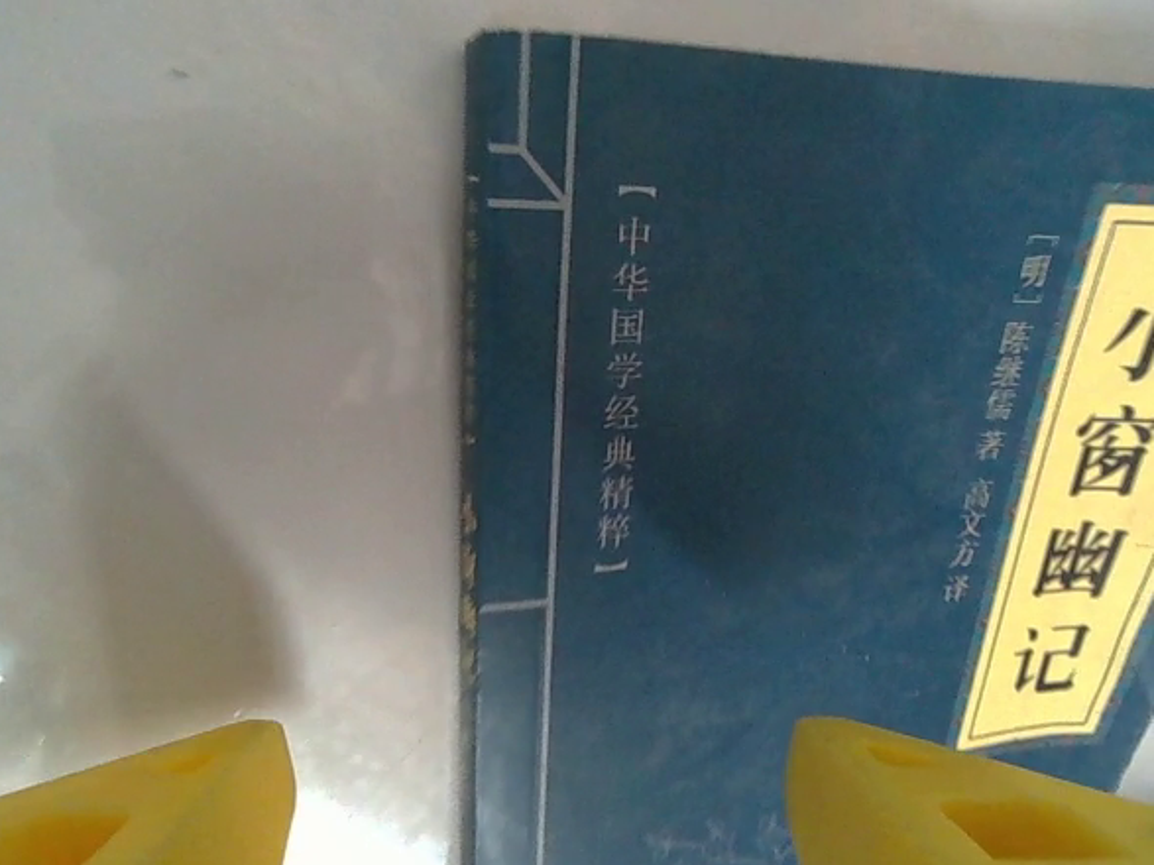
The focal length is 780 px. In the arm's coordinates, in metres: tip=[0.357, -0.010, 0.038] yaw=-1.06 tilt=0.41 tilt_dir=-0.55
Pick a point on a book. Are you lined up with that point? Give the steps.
Book: pixel (807, 382)
Where the gripper would land: (508, 702)
Gap right in the picture ≈ 0.040 m
Gap up in the picture ≈ 0.042 m
Picture right, in the arm's axes = (cos(yaw), sin(yaw)) = (cos(-1.06), sin(-1.06)) = (0.489, -0.872)
Picture up, in the arm's axes = (-sin(yaw), cos(yaw)) = (0.872, 0.489)
Move = gap right × picture right + gap up × picture up = 0.040 × (0.489, -0.872) + 0.042 × (0.872, 0.489) = (0.056, -0.014) m
Goal = tip + move = (0.357, -0.010) + (0.056, -0.014) = (0.413, -0.024) m
Length of the move = √(0.056² + (-0.014)²) = 0.058 m
Lined up (within 0.02 m)? 0.058 ≥ 0.02, so no
